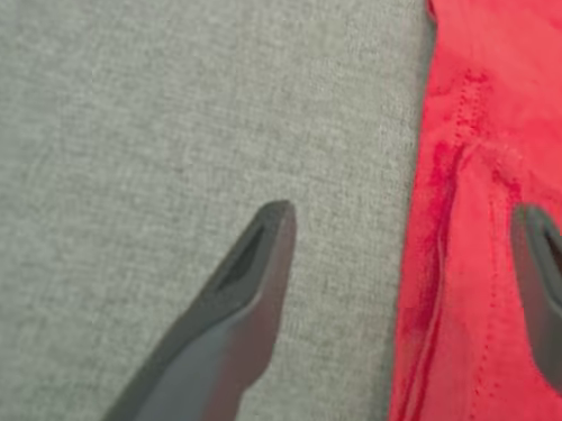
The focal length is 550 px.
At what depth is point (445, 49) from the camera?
171mm

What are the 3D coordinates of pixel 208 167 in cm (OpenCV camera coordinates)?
(-1.8, -1.2, 14.9)

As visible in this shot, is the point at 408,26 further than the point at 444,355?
Yes

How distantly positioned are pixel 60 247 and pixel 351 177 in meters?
0.074

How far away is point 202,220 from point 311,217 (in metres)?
0.028

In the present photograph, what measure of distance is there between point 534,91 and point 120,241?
5.32 inches

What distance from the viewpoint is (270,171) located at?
151mm

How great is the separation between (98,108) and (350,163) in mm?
69

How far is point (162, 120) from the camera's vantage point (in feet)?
0.506

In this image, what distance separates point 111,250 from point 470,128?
104 millimetres

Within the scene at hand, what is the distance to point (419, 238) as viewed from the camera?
0.144 m

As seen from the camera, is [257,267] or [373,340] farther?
[373,340]

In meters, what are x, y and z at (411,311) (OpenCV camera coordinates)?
(0.033, 0.025, 0.135)

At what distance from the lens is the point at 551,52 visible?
0.188 meters

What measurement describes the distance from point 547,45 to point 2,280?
7.31 inches

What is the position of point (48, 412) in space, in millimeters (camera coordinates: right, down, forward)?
(-46, 41, 121)

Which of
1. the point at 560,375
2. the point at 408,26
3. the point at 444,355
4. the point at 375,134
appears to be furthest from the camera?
the point at 408,26

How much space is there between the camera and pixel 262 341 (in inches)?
3.40

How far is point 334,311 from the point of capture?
0.446 ft

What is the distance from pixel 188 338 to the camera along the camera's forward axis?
0.078 m

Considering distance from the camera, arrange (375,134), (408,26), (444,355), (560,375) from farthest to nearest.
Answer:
(408,26) → (375,134) → (444,355) → (560,375)

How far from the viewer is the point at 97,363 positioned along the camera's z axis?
0.125 meters

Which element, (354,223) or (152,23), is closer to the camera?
(354,223)
